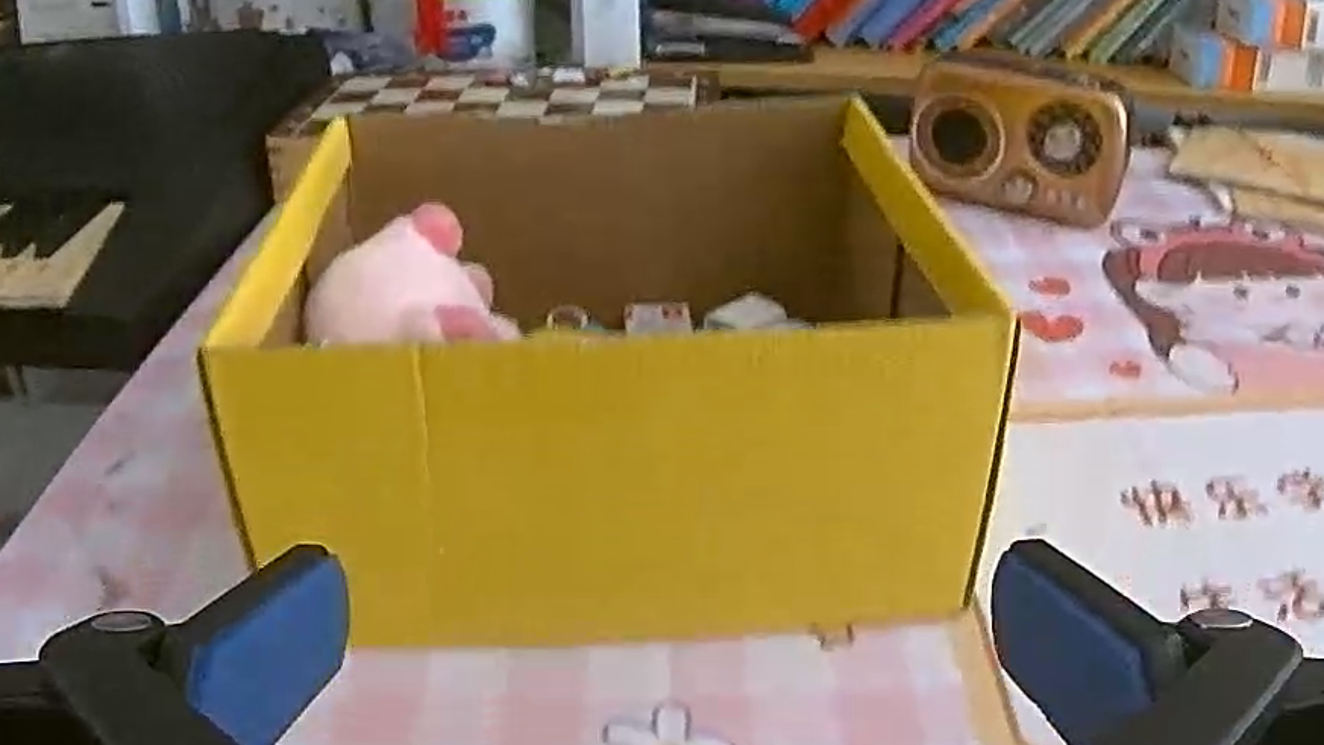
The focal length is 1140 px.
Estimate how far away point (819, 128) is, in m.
0.51
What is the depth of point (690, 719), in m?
0.33
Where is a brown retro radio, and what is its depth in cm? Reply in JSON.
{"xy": [1021, 141], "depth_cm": 66.6}
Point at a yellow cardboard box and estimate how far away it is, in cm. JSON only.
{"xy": [611, 452], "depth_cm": 32.6}
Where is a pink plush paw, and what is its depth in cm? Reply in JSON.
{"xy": [399, 286], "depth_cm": 39.2}
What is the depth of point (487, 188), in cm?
50.9
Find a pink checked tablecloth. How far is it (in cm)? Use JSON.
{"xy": [672, 733], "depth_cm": 32.8}
